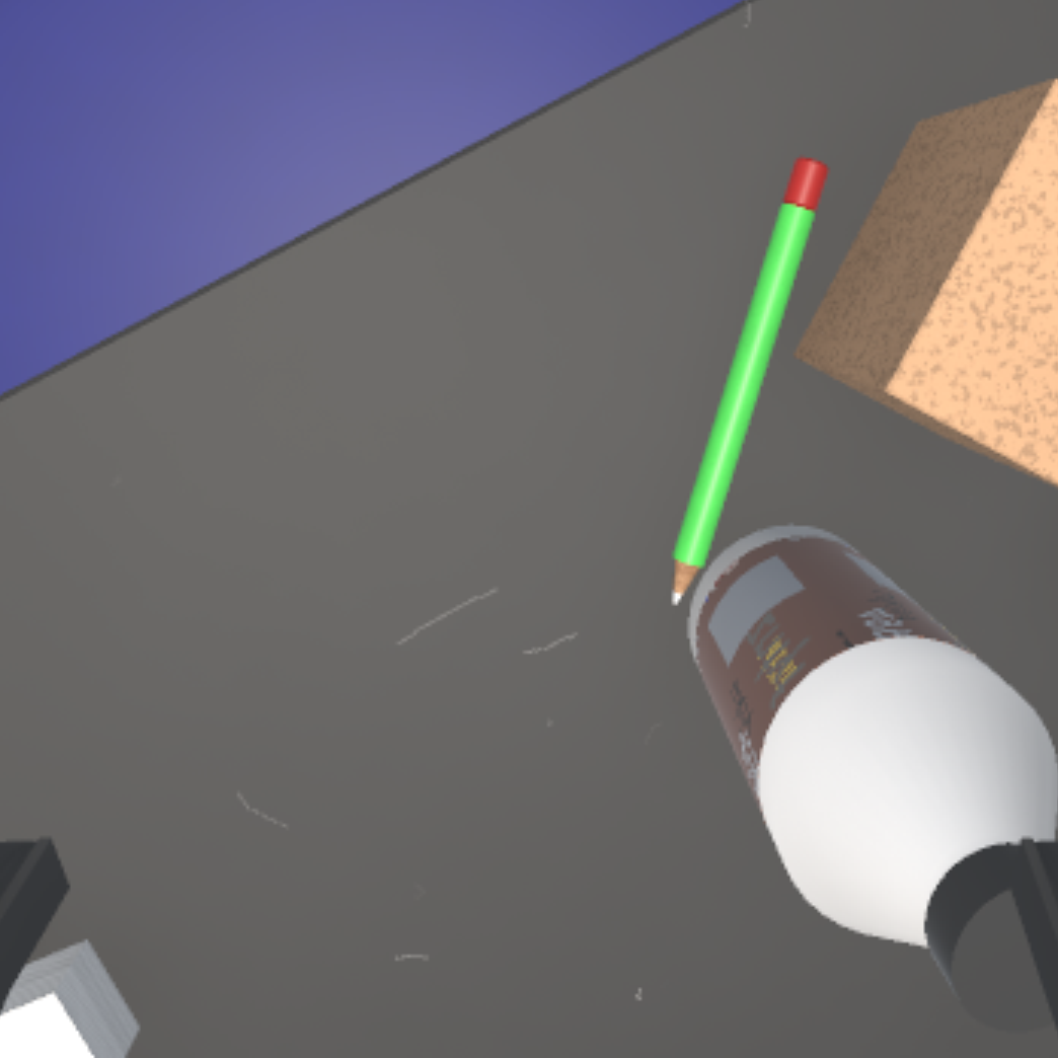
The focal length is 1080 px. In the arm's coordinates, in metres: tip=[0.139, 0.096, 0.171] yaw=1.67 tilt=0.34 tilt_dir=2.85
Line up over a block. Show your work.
Block: pixel (65, 1010)
Where the gripper would land: (523, 415)
Offset right in the picture ≈ -0.141 m
Offset up in the picture ≈ -0.177 m
Picture right, in the arm's axes = (cos(yaw), sin(yaw)) = (cos(1.67), sin(1.67)) = (-0.099, 0.995)
Picture up, in the arm's axes = (-sin(yaw), cos(yaw)) = (-0.995, -0.099)
Move = offset right * picture right + offset up * picture up = -0.141 * (-0.099, 0.995) + (-0.177) * (-0.995, -0.099) = (0.190, -0.123) m
New position = tip + move = (0.139, 0.096) + (0.190, -0.123) = (0.329, -0.027) m
Distance to move = sqrt(0.190^2 + (-0.123)^2) = 0.226 m
Lined up before the move (within 0.02 m)? 0.226 >= 0.02, so no
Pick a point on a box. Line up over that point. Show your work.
Box: pixel (1023, 278)
Where the gripper would land: (523, 415)
Offset right in the picture ≈ 0.119 m
Offset up in the picture ≈ 0.045 m
Picture right, in the arm's axes = (cos(yaw), sin(yaw)) = (cos(1.67), sin(1.67)) = (-0.099, 0.995)
Picture up, in the arm's axes = (-sin(yaw), cos(yaw)) = (-0.995, -0.099)
Move = offset right * picture right + offset up * picture up = 0.119 * (-0.099, 0.995) + 0.045 * (-0.995, -0.099) = (-0.057, 0.114) m
New position = tip + move = (0.139, 0.096) + (-0.057, 0.114) = (0.082, 0.210) m
Distance to move = sqrt((-0.057)^2 + 0.114^2) = 0.127 m
Lined up before the move (within 0.02 m)? 0.127 >= 0.02, so no
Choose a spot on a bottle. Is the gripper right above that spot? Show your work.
Bottle: pixel (880, 758)
Where the gripper would land: (523, 415)
Offset right in the picture ≈ 0.071 m
Offset up in the picture ≈ -0.052 m
Picture right, in the arm's axes = (cos(yaw), sin(yaw)) = (cos(1.67), sin(1.67)) = (-0.099, 0.995)
Picture up, in the arm's axes = (-sin(yaw), cos(yaw)) = (-0.995, -0.099)
Move = offset right * picture right + offset up * picture up = 0.071 * (-0.099, 0.995) + (-0.052) * (-0.995, -0.099) = (0.045, 0.076) m
New position = tip + move = (0.139, 0.096) + (0.045, 0.076) = (0.184, 0.172) m
Distance to move = sqrt(0.045^2 + 0.076^2) = 0.088 m
Lined up (within 0.02 m)? 0.088 >= 0.02, so no
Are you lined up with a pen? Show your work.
Pen: pixel (749, 369)
Where the gripper would land: (523, 415)
Offset right in the picture ≈ 0.070 m
Offset up in the picture ≈ 0.015 m
Picture right, in the arm's axes = (cos(yaw), sin(yaw)) = (cos(1.67), sin(1.67)) = (-0.099, 0.995)
Picture up, in the arm's axes = (-sin(yaw), cos(yaw)) = (-0.995, -0.099)
Move = offset right * picture right + offset up * picture up = 0.070 * (-0.099, 0.995) + 0.015 * (-0.995, -0.099) = (-0.022, 0.068) m
New position = tip + move = (0.139, 0.096) + (-0.022, 0.068) = (0.117, 0.164) m
Distance to move = sqrt((-0.022)^2 + 0.068^2) = 0.071 m
Lined up (within 0.02 m)? 0.071 >= 0.02, so no
